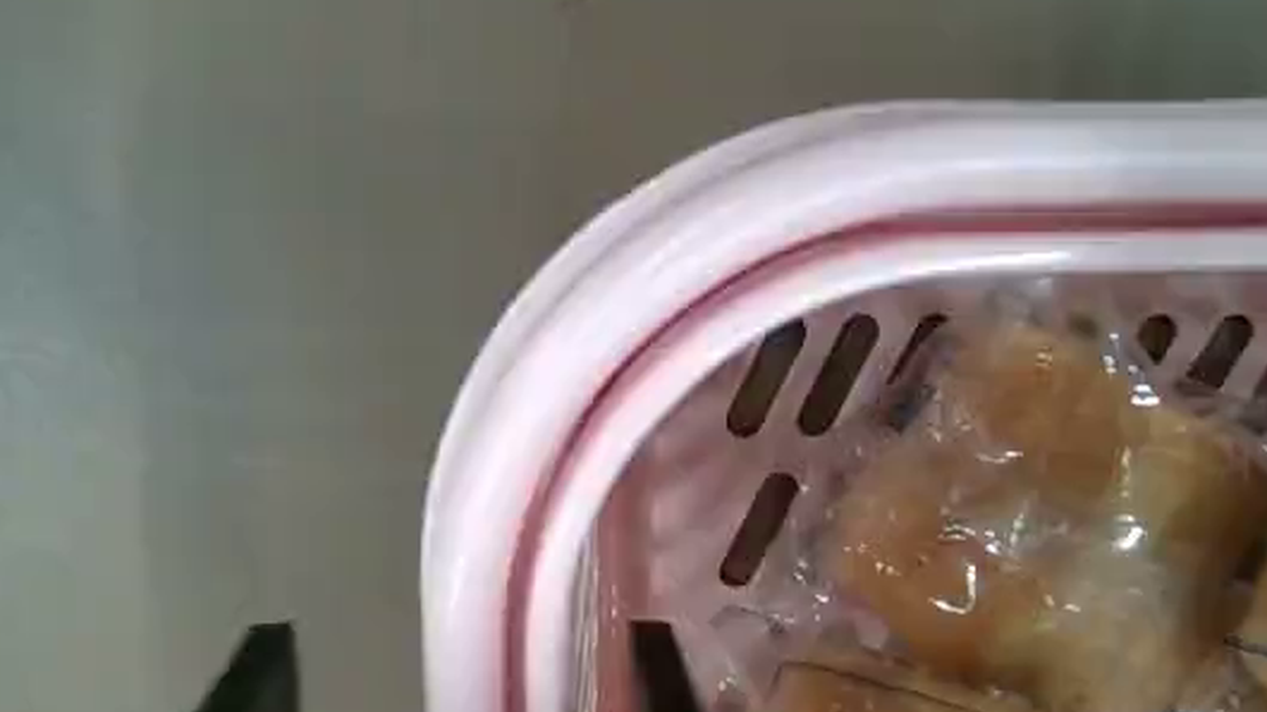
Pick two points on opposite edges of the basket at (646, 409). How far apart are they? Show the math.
True span ≈ 9.8 cm
Opposite edges: (425, 679), (1199, 106)
Span in pixels = √((1199 − 425)² + (679 − 106)²) = 963 px
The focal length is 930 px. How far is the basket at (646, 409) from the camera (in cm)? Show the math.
Distance = focal length × true span ÷ span in pixels = 930 × 9.8 ÷ 963 = 9.5 cm
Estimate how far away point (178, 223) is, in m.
0.234
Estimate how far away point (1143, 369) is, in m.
0.176
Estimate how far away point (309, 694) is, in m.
0.256
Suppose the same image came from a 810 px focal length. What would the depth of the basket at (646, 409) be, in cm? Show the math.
Distance = focal length × true span ÷ span in pixels = 810 × 9.8 ÷ 963 = 8.2 cm
